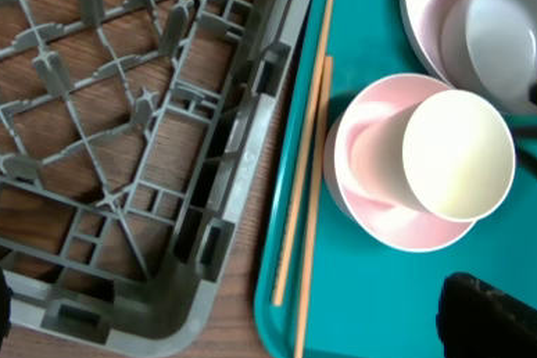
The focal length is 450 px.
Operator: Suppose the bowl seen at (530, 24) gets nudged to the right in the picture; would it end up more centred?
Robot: No
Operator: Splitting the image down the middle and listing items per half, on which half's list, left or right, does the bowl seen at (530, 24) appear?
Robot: Right
